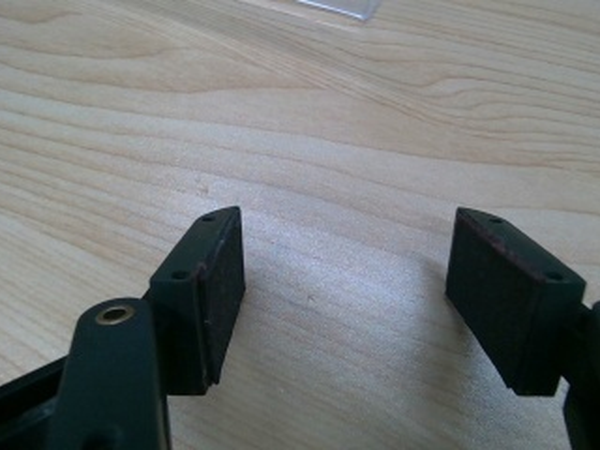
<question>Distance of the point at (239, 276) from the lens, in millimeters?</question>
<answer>100 millimeters</answer>
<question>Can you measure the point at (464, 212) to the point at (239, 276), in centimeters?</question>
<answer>5.6 centimeters</answer>
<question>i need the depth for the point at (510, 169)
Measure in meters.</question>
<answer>0.134 meters</answer>
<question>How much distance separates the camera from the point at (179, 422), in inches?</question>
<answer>3.9 inches</answer>
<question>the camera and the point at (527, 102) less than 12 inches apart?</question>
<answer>Yes</answer>
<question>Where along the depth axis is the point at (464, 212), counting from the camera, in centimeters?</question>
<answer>9.4 centimeters</answer>
